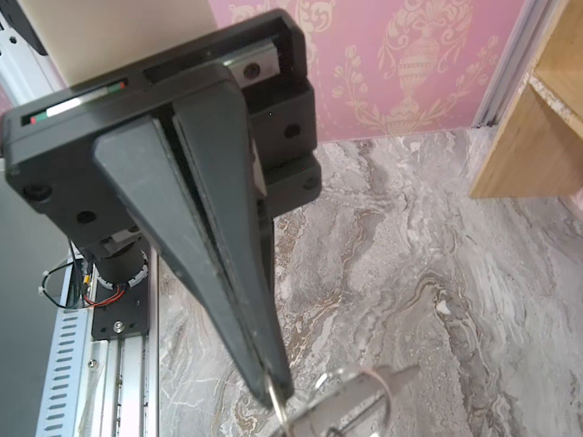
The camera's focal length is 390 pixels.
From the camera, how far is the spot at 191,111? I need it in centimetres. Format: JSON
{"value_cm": 11.4}
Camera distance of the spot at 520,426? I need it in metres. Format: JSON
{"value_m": 0.451}
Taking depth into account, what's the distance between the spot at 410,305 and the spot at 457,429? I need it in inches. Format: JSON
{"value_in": 6.2}
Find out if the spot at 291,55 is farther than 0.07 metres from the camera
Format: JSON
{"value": true}
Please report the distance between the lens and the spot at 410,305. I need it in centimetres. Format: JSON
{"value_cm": 55.3}
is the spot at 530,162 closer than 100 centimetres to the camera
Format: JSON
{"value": true}
